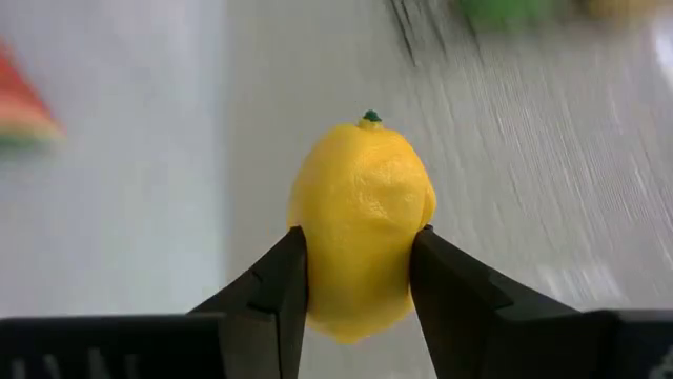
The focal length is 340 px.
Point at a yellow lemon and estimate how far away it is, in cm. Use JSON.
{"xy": [363, 201], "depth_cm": 9.6}
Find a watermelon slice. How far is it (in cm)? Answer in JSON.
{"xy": [28, 126], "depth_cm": 23.1}
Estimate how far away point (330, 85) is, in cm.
26.8
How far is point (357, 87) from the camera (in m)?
0.268
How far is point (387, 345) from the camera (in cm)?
21.8
